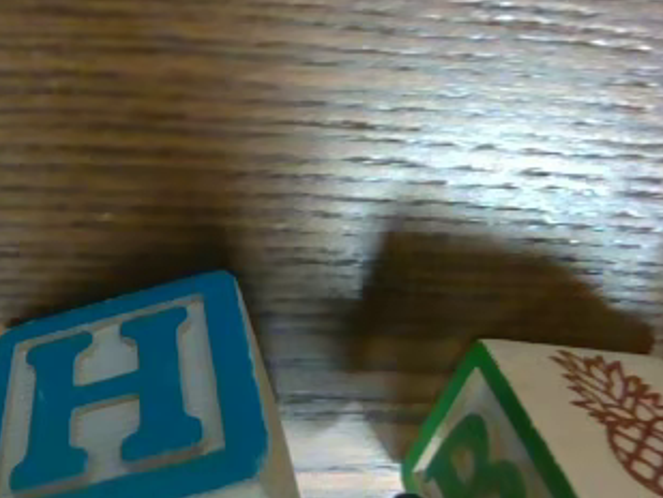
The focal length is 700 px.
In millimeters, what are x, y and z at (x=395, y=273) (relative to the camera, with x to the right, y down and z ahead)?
(7, 3, 88)

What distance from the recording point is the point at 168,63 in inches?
2.60

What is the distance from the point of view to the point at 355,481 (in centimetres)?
11.2

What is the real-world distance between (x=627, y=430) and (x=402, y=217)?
3.7 cm

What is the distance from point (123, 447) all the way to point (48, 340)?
20 mm

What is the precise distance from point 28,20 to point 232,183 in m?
0.026

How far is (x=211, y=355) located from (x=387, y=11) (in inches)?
1.48

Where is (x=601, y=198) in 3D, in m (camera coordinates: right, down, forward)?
(0.032, -0.006, 0.090)

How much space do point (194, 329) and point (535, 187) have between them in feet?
0.142

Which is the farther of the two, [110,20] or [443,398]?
[443,398]

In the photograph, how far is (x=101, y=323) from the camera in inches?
2.98

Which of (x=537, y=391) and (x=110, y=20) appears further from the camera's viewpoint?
(x=537, y=391)

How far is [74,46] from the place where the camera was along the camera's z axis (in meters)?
0.063

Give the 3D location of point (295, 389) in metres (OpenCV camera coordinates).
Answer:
(-0.005, 0.020, 0.096)

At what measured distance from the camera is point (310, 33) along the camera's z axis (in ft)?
0.224

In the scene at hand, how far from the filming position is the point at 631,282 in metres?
0.100

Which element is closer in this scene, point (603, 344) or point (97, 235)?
point (97, 235)

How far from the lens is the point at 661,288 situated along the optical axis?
10.2 centimetres

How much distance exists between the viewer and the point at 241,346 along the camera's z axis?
7.0 cm

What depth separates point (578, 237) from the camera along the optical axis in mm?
92
